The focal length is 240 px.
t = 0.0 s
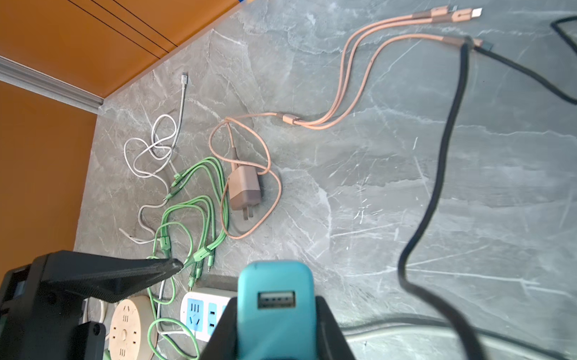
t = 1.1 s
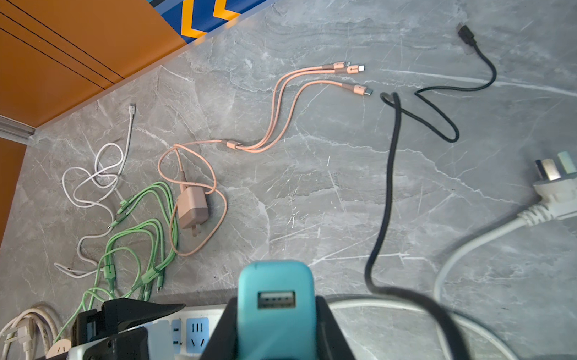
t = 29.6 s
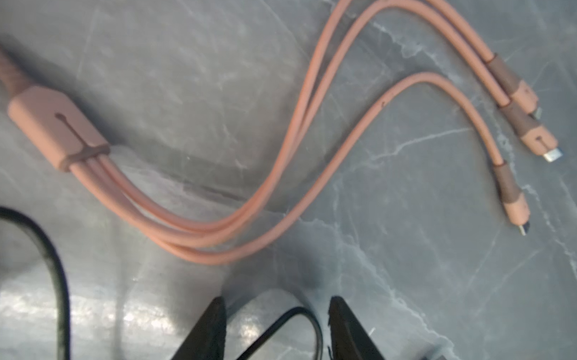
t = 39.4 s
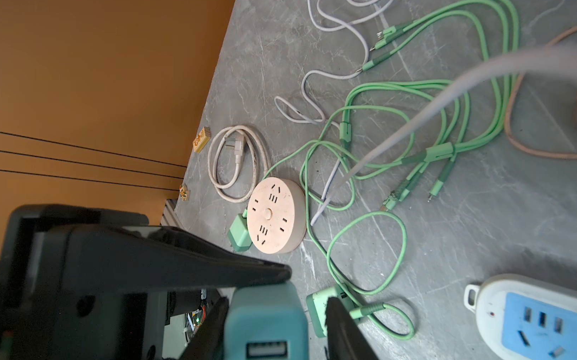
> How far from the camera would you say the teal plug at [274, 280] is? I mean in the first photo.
approx. 3.1 inches
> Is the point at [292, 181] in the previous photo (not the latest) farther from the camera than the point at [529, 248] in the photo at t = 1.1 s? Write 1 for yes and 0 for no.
0
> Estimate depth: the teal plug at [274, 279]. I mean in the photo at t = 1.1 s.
approx. 3.1 inches
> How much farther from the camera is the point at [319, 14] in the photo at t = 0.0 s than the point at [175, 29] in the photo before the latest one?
9.7 inches
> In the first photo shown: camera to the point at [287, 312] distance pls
approx. 3.0 inches
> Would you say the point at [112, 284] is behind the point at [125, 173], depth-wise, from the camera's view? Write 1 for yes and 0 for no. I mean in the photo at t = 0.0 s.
0
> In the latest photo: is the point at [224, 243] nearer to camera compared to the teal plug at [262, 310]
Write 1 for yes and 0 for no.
0
